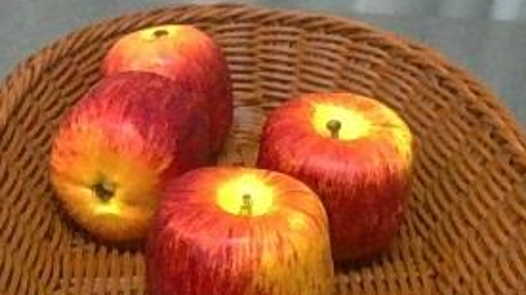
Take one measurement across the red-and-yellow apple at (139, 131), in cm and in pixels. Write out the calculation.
Real size ≈ 7.3 cm
Opposite edges: (72, 216), (178, 84)
Apparent size = sqrt((178 - 72)^2 + (216 - 84)^2) = 169 px
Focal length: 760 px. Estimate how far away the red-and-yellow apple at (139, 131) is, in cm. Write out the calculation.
Distance from the camera = focal length * real size / apparent size = 760 * 7.3 / 169 = 32.8 cm
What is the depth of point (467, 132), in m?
0.35
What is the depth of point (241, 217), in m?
0.25
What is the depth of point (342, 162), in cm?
30.3
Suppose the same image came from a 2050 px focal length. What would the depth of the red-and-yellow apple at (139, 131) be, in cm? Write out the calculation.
Distance from the camera = focal length * real size / apparent size = 2050 * 7.3 / 169 = 88.6 cm
